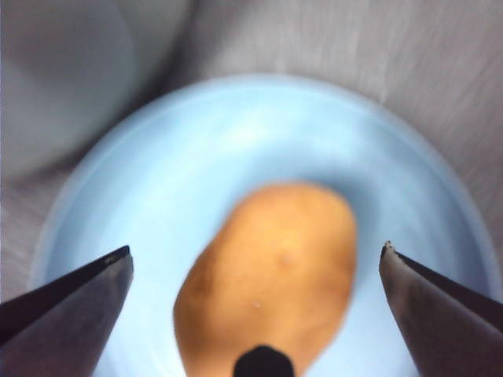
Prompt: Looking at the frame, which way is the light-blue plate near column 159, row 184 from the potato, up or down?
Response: up

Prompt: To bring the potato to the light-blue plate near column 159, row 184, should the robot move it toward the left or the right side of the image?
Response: left

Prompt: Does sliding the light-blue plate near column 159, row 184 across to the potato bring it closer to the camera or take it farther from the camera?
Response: closer

